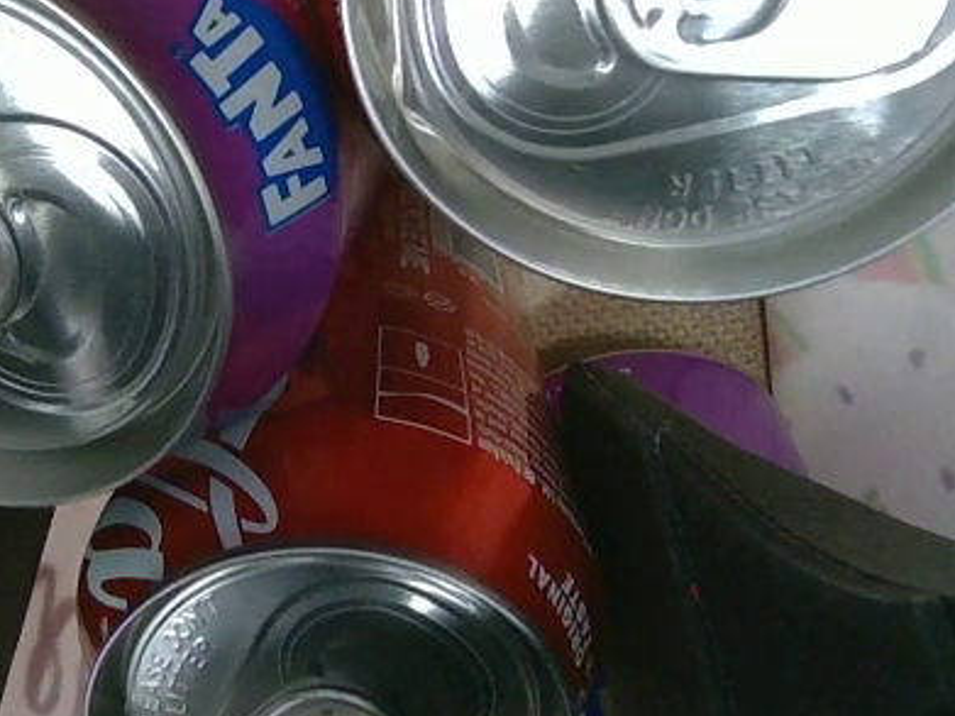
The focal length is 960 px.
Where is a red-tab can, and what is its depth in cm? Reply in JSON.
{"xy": [374, 675], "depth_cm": 10.1}
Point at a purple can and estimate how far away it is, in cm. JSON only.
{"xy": [15, 167], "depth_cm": 7.8}
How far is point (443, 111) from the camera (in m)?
0.08
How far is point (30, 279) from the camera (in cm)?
8.3
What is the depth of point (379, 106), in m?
0.08
